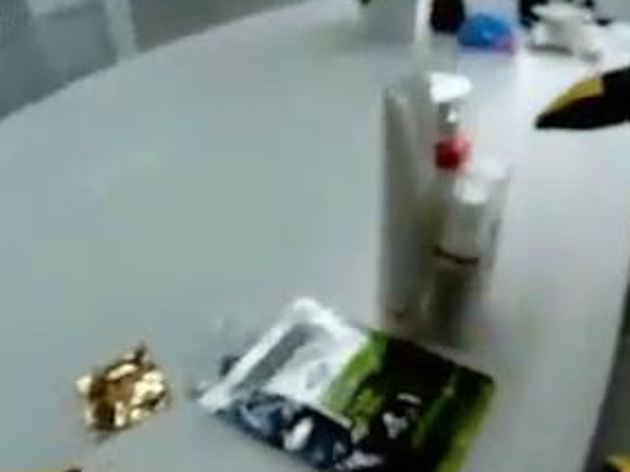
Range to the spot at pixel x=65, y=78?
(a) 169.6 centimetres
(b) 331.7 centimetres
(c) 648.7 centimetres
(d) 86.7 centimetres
a
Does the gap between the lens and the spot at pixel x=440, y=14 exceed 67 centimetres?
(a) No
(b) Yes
b
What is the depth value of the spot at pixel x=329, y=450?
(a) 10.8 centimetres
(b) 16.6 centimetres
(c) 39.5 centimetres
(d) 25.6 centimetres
d
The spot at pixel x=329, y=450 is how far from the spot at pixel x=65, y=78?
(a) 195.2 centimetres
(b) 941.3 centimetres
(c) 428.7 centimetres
a
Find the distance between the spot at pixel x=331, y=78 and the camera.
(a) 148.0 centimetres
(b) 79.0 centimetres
b
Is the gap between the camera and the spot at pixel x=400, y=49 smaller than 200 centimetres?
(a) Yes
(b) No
a
